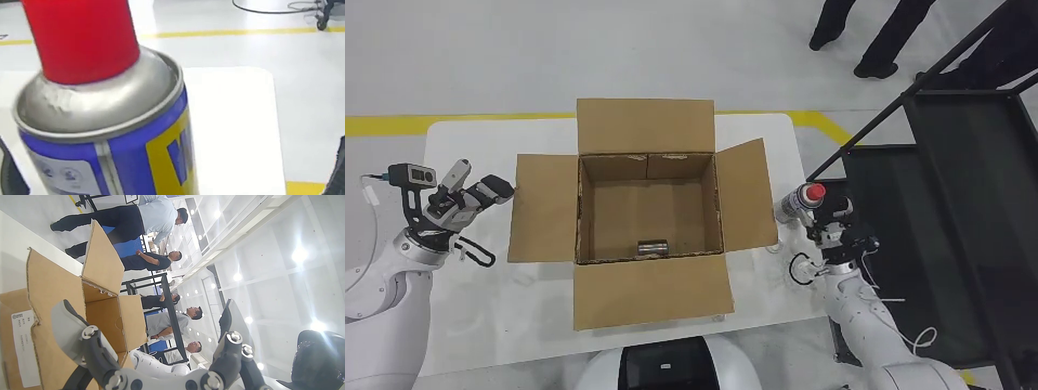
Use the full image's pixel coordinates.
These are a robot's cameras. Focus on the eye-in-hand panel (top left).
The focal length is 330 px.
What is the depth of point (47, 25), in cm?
9.4
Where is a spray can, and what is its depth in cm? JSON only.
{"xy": [119, 151], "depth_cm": 10.5}
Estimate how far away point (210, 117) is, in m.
0.358
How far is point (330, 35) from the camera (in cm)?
202.4
